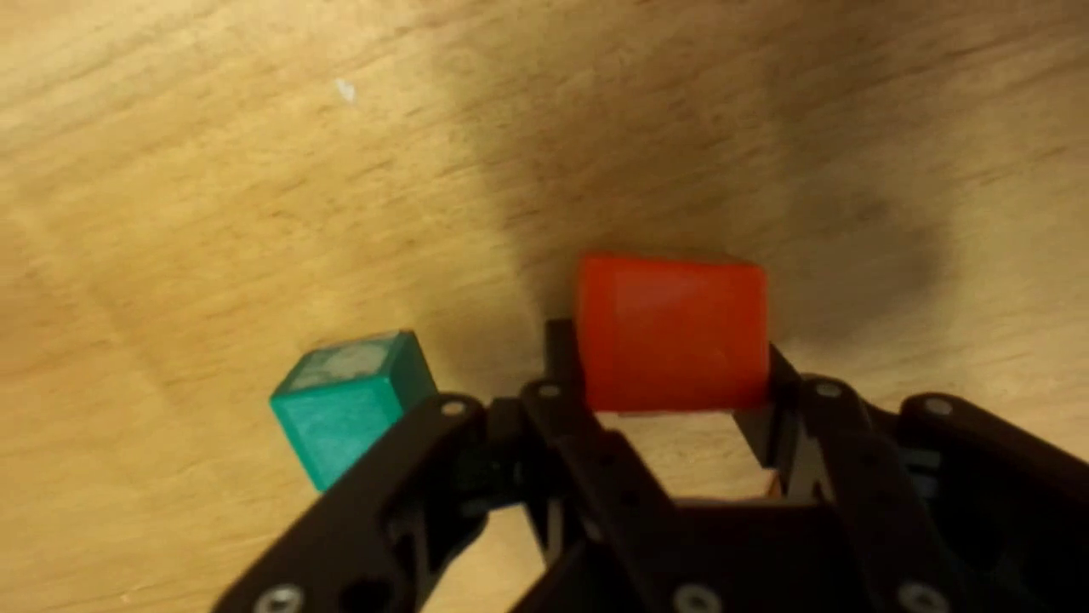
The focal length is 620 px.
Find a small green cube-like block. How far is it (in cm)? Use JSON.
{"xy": [357, 381], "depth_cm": 15.5}
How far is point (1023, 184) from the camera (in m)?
0.146
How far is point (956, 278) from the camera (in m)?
0.157
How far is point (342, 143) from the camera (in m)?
0.152
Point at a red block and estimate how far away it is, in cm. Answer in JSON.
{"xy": [670, 317], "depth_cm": 13.5}
